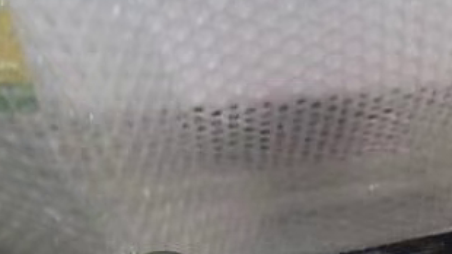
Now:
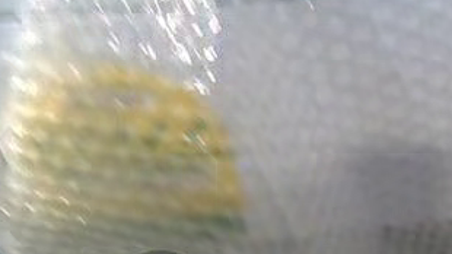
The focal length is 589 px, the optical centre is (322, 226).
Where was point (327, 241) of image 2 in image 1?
[129, 120]
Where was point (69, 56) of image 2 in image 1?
out of view
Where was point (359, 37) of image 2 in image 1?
out of view
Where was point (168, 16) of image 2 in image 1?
out of view
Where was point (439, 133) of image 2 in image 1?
[239, 0]
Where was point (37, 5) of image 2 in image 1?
out of view
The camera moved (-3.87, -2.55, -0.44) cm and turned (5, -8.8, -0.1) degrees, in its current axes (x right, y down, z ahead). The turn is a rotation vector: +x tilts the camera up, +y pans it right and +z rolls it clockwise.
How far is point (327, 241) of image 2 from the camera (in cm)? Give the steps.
Same point in image 1: (129, 120)
Lens distortion: small
With the camera's turn undone = (129, 120) rotated by (-5, 8.8, 0.1) degrees = (227, 175)
Disparity in x = 227 - 327 = -100 px
Pixels from centre = 227 - 322 = -95 px
Depth = (focal length * move right - pixels from centre * move ahead) / disparity = (589 * (-3.87) - (-95) * (-0.44)) / (-100) = (-2279.43 - 41.8) / (-100) = -2321.23 / (-100) = 23.2 cm
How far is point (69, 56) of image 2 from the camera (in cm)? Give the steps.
Same point in image 1: out of view, so can't triangulate
Depth by eye ~ 17.3 cm
